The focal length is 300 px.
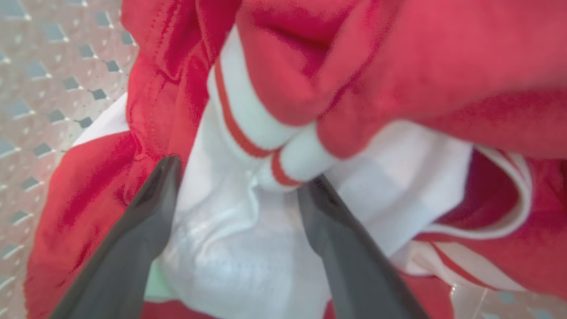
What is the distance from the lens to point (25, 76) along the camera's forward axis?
7.9 cm

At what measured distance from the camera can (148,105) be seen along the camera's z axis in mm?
112

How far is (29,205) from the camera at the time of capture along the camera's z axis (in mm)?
100

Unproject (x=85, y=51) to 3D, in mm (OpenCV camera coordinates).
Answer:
(-70, -38, 96)

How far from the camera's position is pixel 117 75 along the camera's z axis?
0.384 ft

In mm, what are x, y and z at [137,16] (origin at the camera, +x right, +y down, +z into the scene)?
(-54, -52, 102)

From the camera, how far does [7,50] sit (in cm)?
7.0

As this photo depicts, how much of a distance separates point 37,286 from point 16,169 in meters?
0.05

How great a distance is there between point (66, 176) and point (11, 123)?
3.0 cm

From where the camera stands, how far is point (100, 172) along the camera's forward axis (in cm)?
11.1

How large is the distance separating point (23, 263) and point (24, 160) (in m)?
0.04

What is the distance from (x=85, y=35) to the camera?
93 mm

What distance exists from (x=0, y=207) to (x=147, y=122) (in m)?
0.06

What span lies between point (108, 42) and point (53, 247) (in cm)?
8.0

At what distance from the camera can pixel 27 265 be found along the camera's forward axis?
106 mm

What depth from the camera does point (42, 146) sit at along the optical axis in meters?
0.10

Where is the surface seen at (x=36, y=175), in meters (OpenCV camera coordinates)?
(-0.090, 0.006, 0.098)

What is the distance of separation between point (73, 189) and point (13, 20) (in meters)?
0.06
